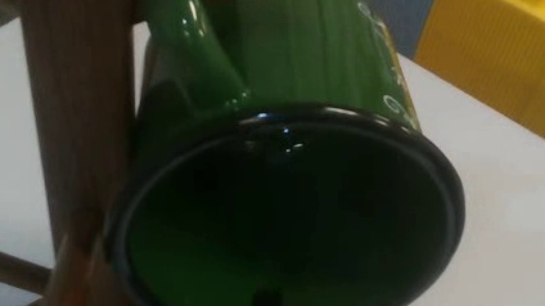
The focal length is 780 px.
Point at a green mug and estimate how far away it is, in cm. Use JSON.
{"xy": [287, 175], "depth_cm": 25.8}
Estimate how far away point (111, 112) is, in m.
0.195
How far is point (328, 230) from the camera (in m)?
0.250
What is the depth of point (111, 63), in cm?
18.4
